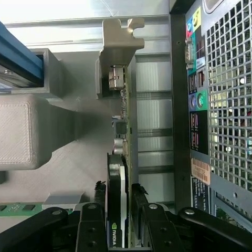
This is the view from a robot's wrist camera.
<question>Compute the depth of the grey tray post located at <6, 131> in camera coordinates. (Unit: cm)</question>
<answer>Looks like 7.2 centimetres.</answer>
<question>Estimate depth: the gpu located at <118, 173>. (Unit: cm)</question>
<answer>Looks like 14.4 centimetres.</answer>
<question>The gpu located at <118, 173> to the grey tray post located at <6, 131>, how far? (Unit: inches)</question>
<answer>It's about 3.4 inches.</answer>
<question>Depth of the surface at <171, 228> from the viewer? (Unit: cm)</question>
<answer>Its depth is about 8.1 centimetres.</answer>
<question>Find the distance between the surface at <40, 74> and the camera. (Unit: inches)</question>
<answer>6.6 inches or so.</answer>
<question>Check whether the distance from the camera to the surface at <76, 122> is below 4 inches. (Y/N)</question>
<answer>N</answer>
